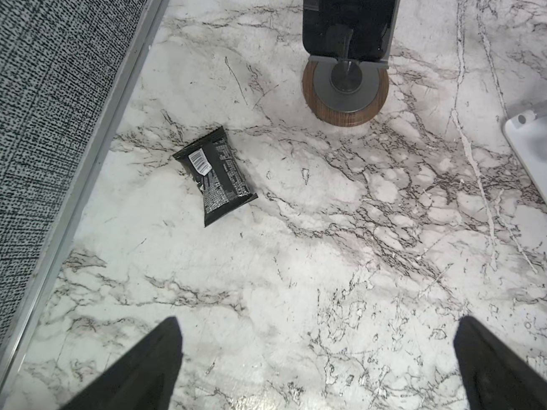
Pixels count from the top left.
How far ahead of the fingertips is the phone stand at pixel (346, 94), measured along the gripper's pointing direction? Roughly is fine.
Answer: 0.24 metres
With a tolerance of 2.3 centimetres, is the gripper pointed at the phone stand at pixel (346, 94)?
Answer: no
